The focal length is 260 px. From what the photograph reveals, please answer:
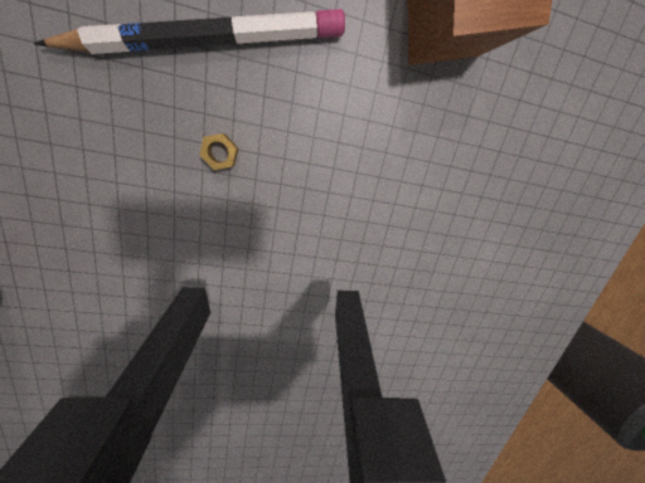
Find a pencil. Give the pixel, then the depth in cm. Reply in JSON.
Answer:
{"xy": [199, 32], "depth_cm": 11.1}

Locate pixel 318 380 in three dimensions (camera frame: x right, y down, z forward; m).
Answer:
(-0.004, 0.110, 0.204)

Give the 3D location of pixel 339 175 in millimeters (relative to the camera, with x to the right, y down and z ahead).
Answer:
(10, -38, 149)

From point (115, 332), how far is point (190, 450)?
12.7 centimetres

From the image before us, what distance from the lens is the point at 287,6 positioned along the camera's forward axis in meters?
0.12

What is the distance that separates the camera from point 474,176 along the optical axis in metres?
0.16

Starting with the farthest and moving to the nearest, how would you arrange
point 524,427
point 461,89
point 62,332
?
1. point 524,427
2. point 62,332
3. point 461,89

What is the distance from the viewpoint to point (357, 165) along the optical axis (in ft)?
0.49

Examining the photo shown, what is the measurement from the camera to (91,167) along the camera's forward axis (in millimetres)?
132

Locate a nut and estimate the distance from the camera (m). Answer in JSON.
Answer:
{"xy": [209, 155], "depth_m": 0.132}

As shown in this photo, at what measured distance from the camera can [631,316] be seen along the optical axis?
1.51 m

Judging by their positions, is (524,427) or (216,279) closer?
(216,279)

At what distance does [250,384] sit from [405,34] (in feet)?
0.80

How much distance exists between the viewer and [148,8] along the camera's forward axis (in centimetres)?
11.3

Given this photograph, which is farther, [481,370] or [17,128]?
[481,370]

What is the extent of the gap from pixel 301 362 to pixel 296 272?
3.04 inches

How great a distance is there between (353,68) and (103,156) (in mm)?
135

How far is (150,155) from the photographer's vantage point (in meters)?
0.13

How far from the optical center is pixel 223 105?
130 millimetres
